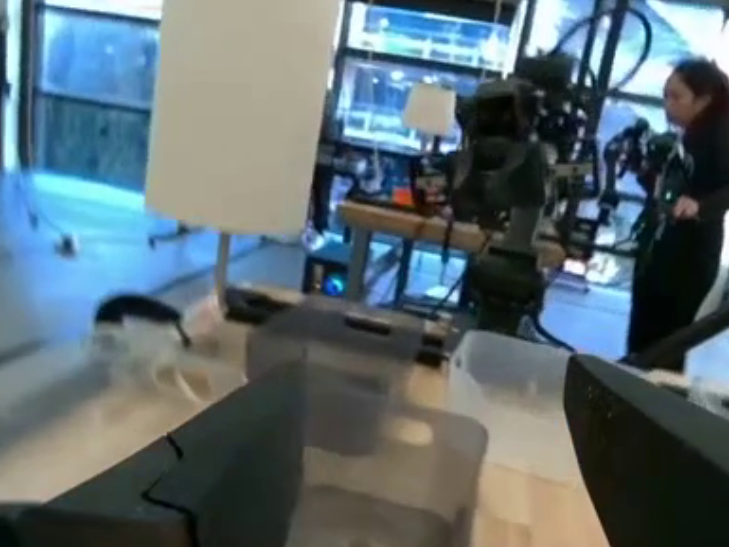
Looking at pixel (129, 8) and pixel (436, 470), the camera sits closer to pixel (436, 470).
Looking at pixel (84, 231) and the central grey basket at (373, 443), the camera sits closer to the central grey basket at (373, 443).
Looking at pixel (74, 114) and pixel (224, 84), the camera sits closer to pixel (224, 84).
